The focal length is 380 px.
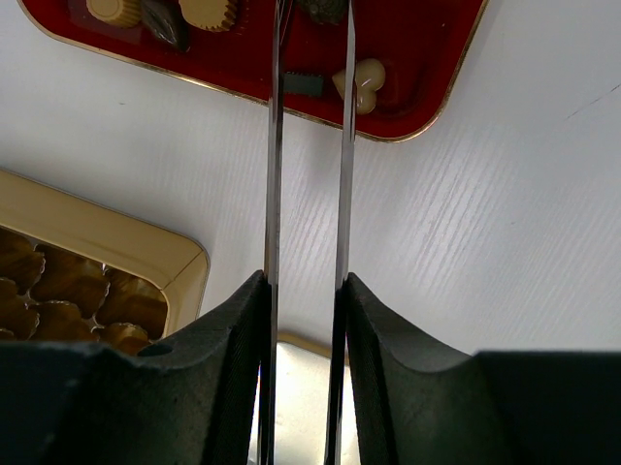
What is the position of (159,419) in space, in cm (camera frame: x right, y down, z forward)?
(-1.9, 2.3, 4.6)

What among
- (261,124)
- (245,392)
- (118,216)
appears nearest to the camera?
(245,392)

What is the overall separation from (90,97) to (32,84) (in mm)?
39

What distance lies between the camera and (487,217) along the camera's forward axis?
229 millimetres

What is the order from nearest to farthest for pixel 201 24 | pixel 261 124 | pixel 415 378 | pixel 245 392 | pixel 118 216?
pixel 415 378, pixel 245 392, pixel 201 24, pixel 261 124, pixel 118 216

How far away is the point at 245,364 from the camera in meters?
0.087

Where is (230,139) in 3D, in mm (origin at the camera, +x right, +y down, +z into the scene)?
(-50, -56, 232)

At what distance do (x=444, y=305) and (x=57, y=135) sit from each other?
28.0 cm

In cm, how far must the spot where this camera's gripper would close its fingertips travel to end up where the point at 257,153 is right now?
11.1

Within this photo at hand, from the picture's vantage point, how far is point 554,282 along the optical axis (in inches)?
9.37

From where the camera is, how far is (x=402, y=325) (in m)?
0.091

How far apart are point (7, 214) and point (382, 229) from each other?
22.2 cm

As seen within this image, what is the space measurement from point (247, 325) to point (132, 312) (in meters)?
0.189

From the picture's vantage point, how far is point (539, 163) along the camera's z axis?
0.213 metres

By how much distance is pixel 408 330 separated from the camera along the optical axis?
88 millimetres

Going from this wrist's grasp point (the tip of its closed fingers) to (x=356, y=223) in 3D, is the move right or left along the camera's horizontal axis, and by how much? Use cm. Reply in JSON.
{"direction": "right", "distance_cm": 3.1}

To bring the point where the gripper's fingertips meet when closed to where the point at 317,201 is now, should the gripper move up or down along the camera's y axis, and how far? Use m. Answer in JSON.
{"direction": "up", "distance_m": 0.038}

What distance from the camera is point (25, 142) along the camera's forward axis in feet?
0.827

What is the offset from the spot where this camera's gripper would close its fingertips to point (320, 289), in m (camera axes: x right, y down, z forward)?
(0.009, 0.021, 0.113)

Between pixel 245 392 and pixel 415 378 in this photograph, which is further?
pixel 245 392

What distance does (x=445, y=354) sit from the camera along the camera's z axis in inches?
2.79

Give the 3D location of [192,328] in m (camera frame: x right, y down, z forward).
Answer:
(-0.028, 0.022, 0.088)

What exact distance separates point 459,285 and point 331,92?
0.479ft

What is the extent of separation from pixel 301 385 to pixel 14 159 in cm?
26.2

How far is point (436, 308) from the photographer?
0.840ft

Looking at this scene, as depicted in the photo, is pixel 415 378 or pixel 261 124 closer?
pixel 415 378

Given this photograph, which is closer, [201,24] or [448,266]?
[201,24]
